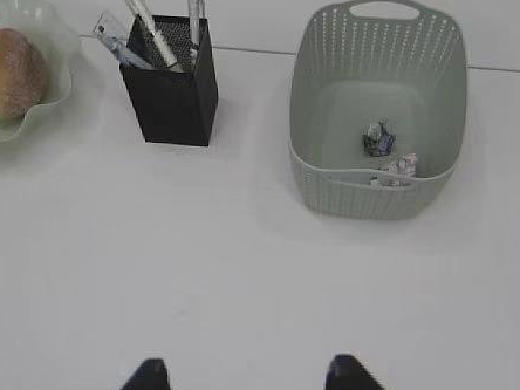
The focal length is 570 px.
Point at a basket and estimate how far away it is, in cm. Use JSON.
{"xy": [365, 70], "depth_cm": 63.3}
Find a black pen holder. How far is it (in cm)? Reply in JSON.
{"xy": [175, 104], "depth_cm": 56.9}
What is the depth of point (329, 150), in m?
0.61
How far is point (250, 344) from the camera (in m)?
0.52
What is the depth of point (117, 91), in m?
0.67
